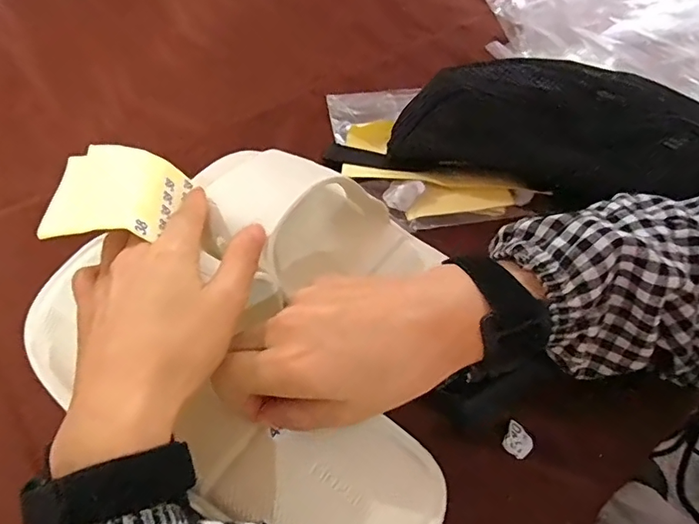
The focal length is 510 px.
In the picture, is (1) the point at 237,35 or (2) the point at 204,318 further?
(1) the point at 237,35

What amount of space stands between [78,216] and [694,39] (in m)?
0.546

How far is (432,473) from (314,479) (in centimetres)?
6.4

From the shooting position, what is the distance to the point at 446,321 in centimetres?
23.9

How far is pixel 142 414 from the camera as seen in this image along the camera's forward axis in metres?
0.207

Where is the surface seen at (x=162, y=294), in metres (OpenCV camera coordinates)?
(-0.086, 0.015, 0.235)

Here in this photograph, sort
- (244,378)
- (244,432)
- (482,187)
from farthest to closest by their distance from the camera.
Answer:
(482,187)
(244,432)
(244,378)

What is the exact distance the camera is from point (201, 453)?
0.910 feet

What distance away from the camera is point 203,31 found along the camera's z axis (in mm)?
543

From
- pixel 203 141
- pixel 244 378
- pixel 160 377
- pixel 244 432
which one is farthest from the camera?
pixel 203 141

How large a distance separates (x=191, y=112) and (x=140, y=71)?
0.082 meters

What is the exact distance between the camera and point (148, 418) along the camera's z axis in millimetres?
208

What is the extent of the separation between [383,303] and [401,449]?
8.9cm

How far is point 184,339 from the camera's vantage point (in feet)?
0.747

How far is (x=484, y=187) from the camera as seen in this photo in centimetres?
39.9

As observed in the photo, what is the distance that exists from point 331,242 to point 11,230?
23.5 centimetres

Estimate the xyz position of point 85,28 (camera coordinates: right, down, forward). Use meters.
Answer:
(-0.284, -0.252, 0.549)

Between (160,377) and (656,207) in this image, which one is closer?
(160,377)

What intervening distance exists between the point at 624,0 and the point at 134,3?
0.533 metres

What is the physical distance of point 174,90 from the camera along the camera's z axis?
0.488 metres

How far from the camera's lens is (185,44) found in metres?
0.529

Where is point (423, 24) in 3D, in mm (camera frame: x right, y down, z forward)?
(82, -264, 560)

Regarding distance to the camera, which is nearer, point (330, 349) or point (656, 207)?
point (330, 349)
